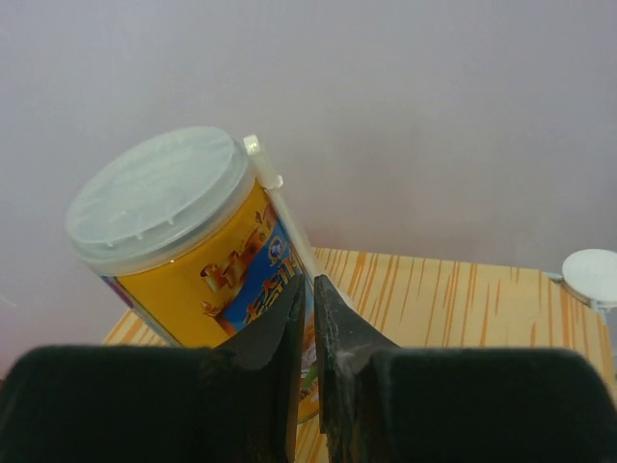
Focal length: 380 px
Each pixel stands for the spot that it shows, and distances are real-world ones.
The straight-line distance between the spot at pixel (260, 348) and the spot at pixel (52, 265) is 42.4 centimeters.
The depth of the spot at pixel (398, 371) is 3.3 centimeters.
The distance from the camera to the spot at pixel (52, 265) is 40.5 centimeters.
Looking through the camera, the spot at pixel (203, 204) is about 10.6 centimeters away.
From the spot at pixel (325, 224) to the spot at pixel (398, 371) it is 30.5 centimeters.
